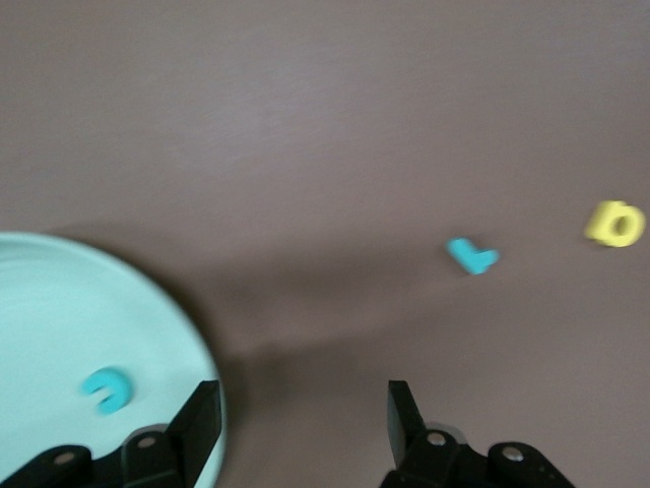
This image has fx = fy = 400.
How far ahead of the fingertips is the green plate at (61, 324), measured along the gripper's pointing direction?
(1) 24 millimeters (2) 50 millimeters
2
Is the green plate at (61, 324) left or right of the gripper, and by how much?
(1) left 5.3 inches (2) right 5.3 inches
1
